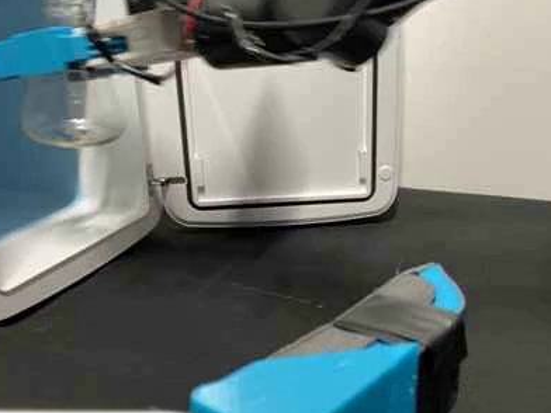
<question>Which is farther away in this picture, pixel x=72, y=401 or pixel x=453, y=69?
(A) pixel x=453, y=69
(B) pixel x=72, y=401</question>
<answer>A</answer>
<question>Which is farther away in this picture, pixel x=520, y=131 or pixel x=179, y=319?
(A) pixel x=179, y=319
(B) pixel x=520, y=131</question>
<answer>B</answer>
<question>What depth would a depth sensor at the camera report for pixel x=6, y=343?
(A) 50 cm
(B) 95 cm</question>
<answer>A</answer>
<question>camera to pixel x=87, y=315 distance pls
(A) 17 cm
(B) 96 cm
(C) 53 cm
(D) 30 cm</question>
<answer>C</answer>
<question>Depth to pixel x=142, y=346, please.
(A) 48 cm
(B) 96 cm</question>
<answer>A</answer>
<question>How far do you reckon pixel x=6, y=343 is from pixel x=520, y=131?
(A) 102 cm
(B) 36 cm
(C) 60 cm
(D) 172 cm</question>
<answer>C</answer>
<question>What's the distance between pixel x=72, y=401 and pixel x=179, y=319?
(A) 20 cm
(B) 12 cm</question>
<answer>B</answer>
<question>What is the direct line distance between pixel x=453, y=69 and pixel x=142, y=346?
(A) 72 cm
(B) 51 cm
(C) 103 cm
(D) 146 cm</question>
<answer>B</answer>
